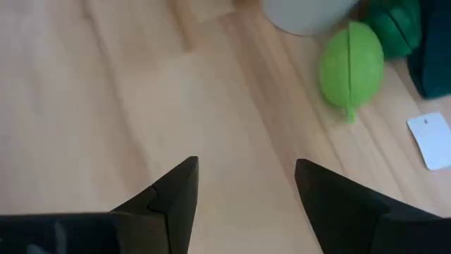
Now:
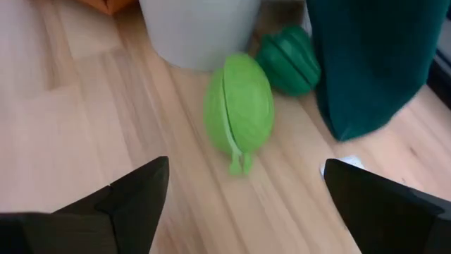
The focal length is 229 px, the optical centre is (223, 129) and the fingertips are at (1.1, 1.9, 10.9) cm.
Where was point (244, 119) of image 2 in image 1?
[362, 79]
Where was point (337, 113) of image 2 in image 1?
[429, 75]
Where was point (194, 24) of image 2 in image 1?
out of view
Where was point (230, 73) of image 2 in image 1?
[354, 39]
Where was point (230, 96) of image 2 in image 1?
[352, 60]
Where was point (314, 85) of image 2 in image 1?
[412, 49]
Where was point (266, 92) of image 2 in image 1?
[379, 55]
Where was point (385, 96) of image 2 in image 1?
out of view
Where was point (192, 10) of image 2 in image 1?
out of view
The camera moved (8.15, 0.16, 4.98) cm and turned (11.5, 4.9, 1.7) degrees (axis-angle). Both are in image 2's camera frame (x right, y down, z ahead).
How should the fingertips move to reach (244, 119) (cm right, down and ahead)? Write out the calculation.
Match in image 1: (362, 79)
Lens distortion: small
Without the rotation = (362, 79) rotated by (-11.5, -4.9, -1.7) degrees = (333, 123)
Disparity in x = 333 - 244 = 89 px
Pixels from centre = 333 - 223 = 110 px
Depth = (focal length * move right - pixels from centre * move ahead) / disparity = (229 * 8.15 - 110 * 4.98) / 89 = (1866.35 - 547.8) / 89 = 1318.55 / 89 = 14.8 cm
Right of the camera = (x - centre x) * depth / focal length = (244 - 223) * 14.8 / 229 = 1.4 cm
Down from the camera = (y - centre y) * depth / focal length = (119 - 129) * 14.8 / 229 = -0.6 cm
Offset = (right, down, depth) - fingertips = (1.4, -0.6, 14.8) - (1.1, 1.9, 10.9) = (0.3, -2.5, 3.9) cm
If I closed now, would that point be between the fingertips? no
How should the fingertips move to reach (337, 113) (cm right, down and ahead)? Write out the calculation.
Match in image 1: (429, 75)
Lens distortion: small
Without the rotation = (429, 75) rotated by (-11.5, -4.9, -1.7) degrees = (390, 119)
Disparity in x = 390 - 337 = 53 px
Pixels from centre = 390 - 223 = 167 px
Depth = (focal length * move right - pixels from centre * move ahead) / disparity = (229 * 8.15 - 167 * 4.98) / 53 = (1866.35 - 831.66) / 53 = 1034.69 / 53 = 19.5 cm
Right of the camera = (x - centre x) * depth / focal length = (337 - 223) * 19.5 / 229 = 9.7 cm
Down from the camera = (y - centre y) * depth / focal length = (113 - 129) * 19.5 / 229 = -1.4 cm
Offset = (right, down, depth) - fingertips = (9.7, -1.4, 19.5) - (1.1, 1.9, 10.9) = (8.6, -3.3, 8.6) cm
If I closed now, would that point be between the fingertips? no
